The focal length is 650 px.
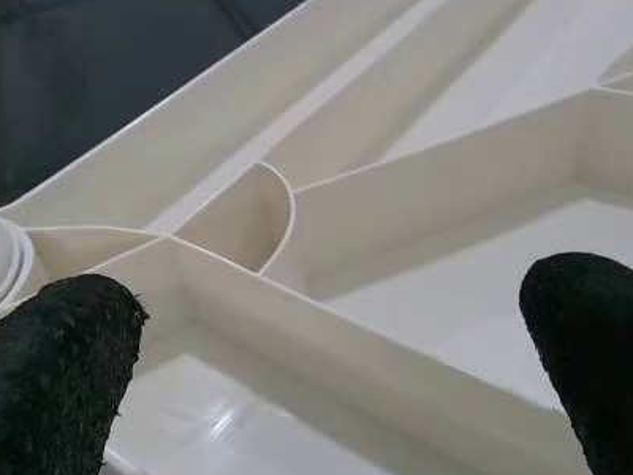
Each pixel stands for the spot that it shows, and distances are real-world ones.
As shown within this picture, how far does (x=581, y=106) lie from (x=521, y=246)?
0.043 m

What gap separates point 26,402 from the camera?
0.216ft

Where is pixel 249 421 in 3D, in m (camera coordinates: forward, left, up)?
(0.154, 0.016, -0.044)

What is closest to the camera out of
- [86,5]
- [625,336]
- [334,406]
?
[625,336]

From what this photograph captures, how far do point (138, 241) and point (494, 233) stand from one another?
0.101 meters

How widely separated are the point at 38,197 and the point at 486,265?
0.418 ft

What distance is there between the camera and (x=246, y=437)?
15.0 centimetres

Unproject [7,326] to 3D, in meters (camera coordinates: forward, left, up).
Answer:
(0.076, 0.037, -0.011)

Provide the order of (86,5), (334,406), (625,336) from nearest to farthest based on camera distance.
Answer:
(625,336), (334,406), (86,5)

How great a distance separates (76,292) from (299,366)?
0.268 feet

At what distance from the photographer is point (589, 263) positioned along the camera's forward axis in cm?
9.0

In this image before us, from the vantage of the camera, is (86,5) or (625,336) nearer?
(625,336)

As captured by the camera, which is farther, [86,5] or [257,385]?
[86,5]

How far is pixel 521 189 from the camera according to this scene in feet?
0.640

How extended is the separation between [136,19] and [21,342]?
0.336 meters

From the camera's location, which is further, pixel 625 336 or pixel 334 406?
pixel 334 406

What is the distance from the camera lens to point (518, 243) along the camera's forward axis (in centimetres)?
18.5

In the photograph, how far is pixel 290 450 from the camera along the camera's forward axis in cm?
14.7

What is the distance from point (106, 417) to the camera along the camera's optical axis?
8.8cm

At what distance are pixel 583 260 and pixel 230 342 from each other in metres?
0.101

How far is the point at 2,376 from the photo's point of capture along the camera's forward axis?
0.066 meters

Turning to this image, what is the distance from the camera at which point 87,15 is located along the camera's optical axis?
386 millimetres

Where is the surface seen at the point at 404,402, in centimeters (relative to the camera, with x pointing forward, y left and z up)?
(14.2, -1.9, -3.6)
